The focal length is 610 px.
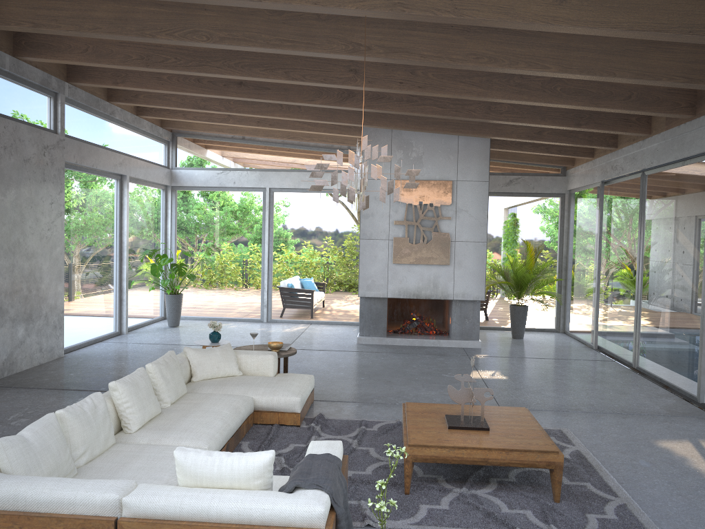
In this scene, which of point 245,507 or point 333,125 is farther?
point 333,125

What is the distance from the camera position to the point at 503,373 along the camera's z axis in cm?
799

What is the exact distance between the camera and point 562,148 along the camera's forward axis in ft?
33.1

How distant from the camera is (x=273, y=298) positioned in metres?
12.2

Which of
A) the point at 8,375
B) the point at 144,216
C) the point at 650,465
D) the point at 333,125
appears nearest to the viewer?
the point at 650,465

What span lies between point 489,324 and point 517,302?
684 mm

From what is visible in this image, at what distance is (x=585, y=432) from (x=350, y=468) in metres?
2.37

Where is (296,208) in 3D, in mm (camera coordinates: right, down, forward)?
(-1115, -1115, 12132)

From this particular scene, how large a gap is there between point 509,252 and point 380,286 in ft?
10.9

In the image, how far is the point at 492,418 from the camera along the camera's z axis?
15.6 feet

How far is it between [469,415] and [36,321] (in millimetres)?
5779

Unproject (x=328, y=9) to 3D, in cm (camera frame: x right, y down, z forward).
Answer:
(-18, -192, 460)

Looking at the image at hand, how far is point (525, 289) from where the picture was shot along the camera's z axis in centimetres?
1093

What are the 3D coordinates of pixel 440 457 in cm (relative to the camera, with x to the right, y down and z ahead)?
(58, 128, 406)

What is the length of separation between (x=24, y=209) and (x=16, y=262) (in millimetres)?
657

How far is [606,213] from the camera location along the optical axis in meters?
9.88

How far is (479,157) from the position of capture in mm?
9732

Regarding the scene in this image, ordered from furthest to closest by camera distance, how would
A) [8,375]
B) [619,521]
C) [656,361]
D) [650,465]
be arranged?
[656,361] > [8,375] > [650,465] > [619,521]

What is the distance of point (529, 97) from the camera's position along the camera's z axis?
676cm

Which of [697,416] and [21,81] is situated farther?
[21,81]

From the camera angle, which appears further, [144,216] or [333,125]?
[144,216]

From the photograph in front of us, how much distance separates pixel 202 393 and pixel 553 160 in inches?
325

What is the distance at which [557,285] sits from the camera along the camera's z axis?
11.8 meters
